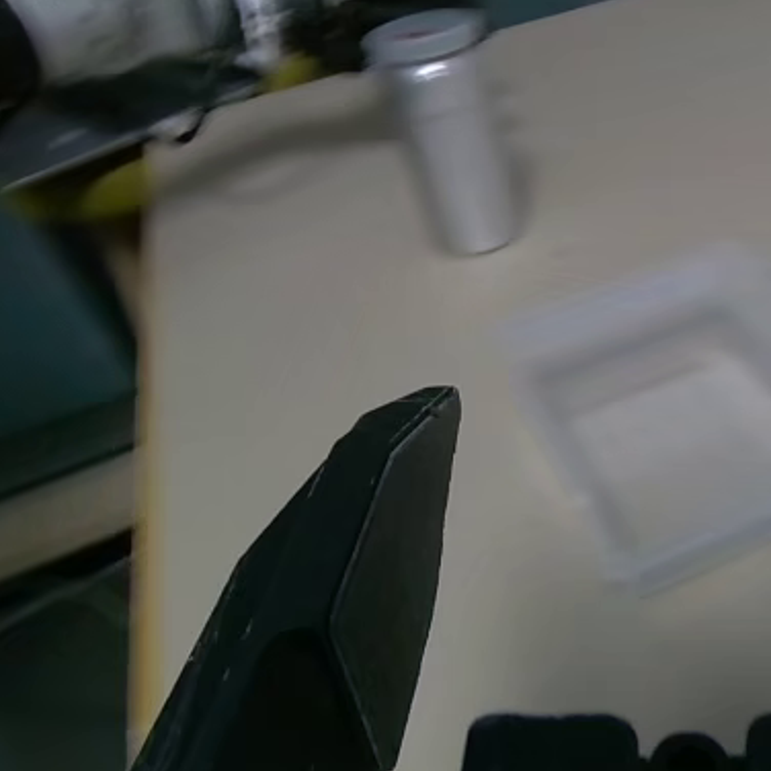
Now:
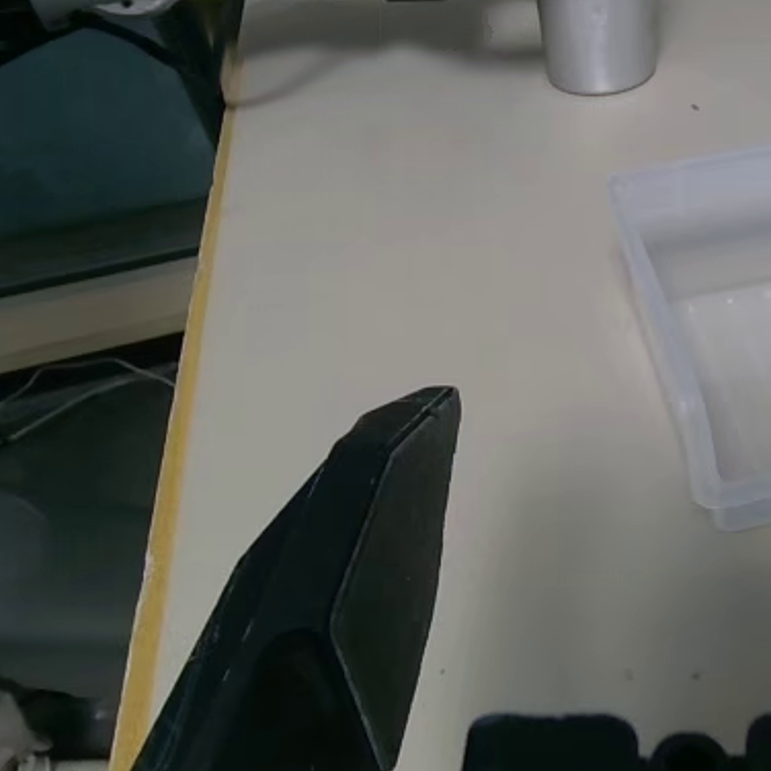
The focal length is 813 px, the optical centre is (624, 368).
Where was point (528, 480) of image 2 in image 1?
[469, 589]
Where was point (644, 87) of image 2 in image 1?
[515, 244]
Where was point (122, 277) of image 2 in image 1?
[28, 496]
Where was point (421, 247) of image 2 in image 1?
[345, 411]
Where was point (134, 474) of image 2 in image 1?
[63, 700]
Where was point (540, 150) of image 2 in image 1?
[436, 309]
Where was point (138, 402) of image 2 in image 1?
[59, 623]
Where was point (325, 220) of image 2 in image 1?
[254, 403]
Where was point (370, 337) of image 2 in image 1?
hidden
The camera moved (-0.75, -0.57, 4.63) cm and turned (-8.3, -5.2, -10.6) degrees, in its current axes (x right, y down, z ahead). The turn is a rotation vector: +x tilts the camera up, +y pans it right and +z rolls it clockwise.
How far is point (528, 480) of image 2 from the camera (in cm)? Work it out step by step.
Same point in image 1: (469, 589)
Lens distortion: small
Without the rotation = (469, 589) rotated by (8.3, 5.2, 10.6) degrees = (521, 441)
Disparity in y = 441 - 480 = -39 px
Pixels from centre = 441 - 368 = 73 px
Depth = (focal length * move down - pixels from centre * move ahead) / disparity = (813 * (-0.57) - 73 * 4.63) / (-39) = (-463.41 - 337.99) / (-39) = -801.4 / (-39) = 20.5 cm
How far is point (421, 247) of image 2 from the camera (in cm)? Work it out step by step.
Same point in image 1: (345, 411)
Lens distortion: small
Without the rotation = (345, 411) rotated by (8.3, 5.2, 10.6) degrees = (431, 250)
Disparity in x = 431 - 421 = 10 px
Pixels from centre = 431 - 624 = -193 px
Depth = (focal length * move right - pixels from centre * move ahead) / disparity = (813 * (-0.75) - (-193) * 4.63) / 10 = (-609.75 - (-893.59)) / 10 = 283.84 / 10 = 28.4 cm
